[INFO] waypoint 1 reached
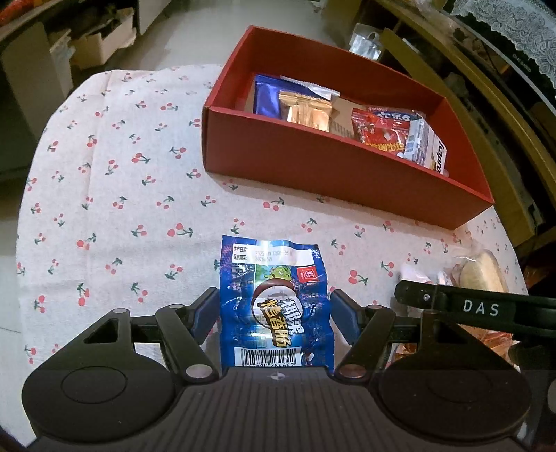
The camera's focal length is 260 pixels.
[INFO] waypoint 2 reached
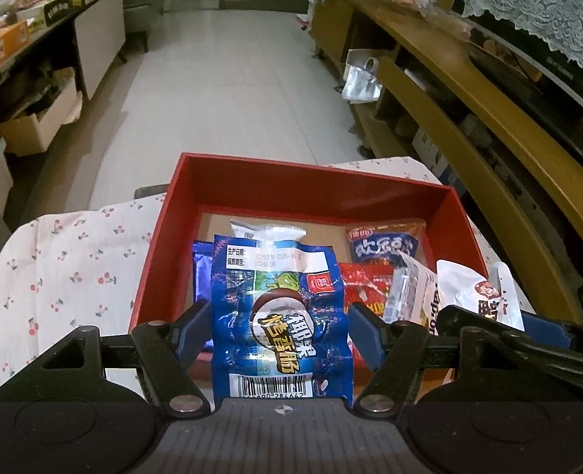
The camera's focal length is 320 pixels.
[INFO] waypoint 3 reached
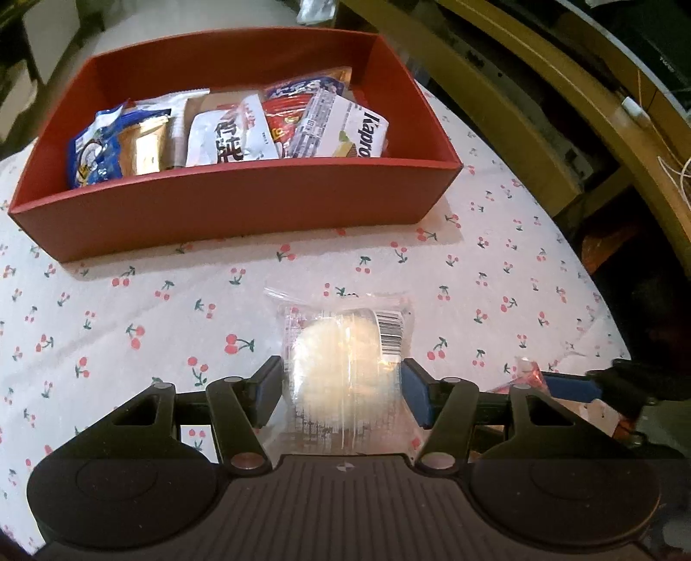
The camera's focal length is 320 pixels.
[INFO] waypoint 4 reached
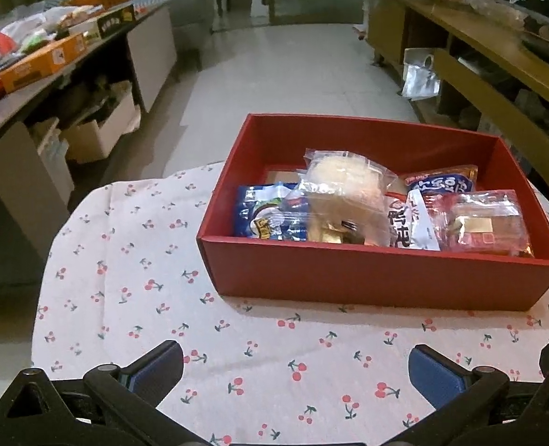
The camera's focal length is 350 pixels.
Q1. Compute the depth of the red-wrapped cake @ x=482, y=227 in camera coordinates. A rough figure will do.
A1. 9 inches

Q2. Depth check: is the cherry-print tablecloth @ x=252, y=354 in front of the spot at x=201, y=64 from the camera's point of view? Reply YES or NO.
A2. YES

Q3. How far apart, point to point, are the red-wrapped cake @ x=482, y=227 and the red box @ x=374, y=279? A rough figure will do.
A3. 4 inches

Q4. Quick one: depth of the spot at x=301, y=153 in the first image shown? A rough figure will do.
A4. 7 inches

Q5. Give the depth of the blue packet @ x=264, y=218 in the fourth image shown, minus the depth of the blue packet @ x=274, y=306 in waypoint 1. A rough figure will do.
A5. 6 inches

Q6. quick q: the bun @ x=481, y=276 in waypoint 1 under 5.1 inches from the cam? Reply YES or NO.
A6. NO

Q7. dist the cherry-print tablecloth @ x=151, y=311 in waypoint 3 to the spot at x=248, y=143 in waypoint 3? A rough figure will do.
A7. 5 inches

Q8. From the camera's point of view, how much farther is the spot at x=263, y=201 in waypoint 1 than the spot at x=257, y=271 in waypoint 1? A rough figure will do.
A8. 2 inches

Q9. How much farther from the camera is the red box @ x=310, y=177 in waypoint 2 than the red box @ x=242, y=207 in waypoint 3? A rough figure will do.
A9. 5 inches

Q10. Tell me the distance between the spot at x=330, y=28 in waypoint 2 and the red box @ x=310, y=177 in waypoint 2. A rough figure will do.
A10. 44 inches

